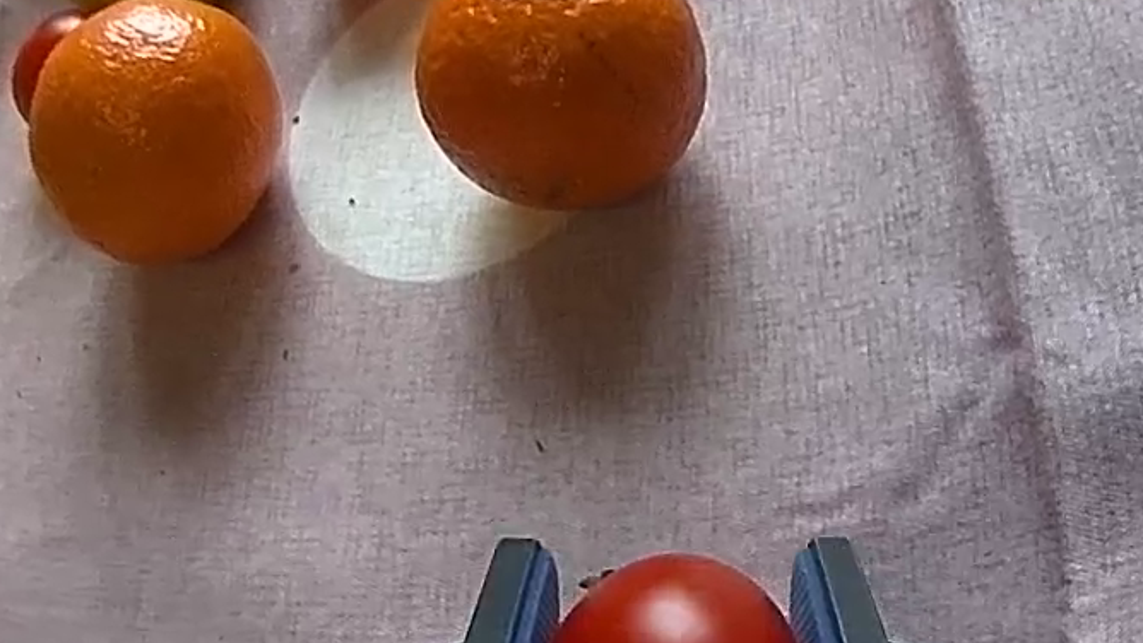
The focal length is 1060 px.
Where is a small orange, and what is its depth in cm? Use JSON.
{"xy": [563, 48], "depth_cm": 13.6}
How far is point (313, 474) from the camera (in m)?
0.156
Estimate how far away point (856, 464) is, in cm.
13.9
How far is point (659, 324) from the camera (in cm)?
15.7
